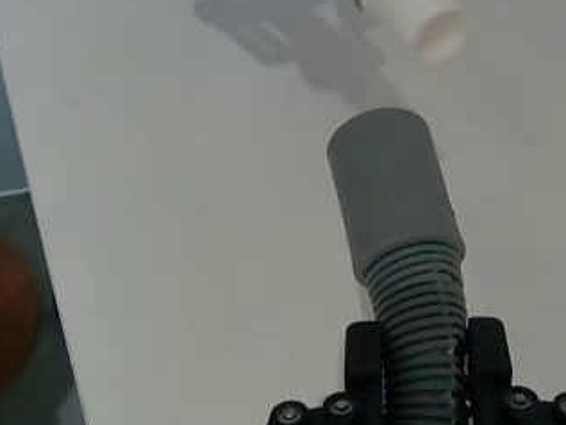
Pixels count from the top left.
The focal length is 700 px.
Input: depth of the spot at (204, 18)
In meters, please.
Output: 0.410
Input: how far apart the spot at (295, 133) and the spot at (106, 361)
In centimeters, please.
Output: 14.4
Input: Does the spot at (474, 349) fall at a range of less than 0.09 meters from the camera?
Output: No
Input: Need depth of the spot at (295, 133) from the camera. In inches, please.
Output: 14.1
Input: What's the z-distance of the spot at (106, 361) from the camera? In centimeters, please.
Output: 28.2
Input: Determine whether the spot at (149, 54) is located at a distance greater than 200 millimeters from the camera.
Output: Yes
